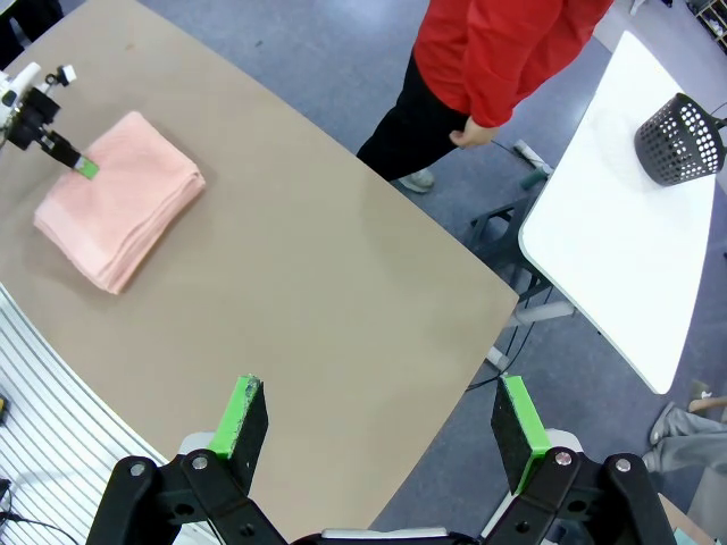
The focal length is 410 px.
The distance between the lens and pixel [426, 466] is 153.4cm.
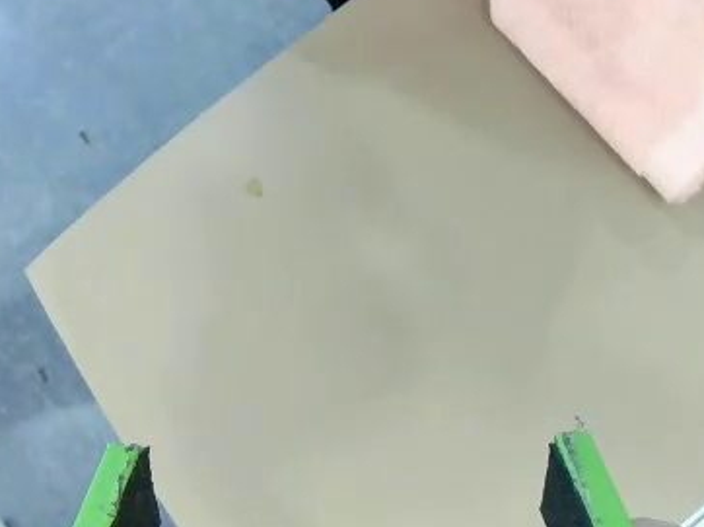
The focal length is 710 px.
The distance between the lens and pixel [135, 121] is 173.2cm.
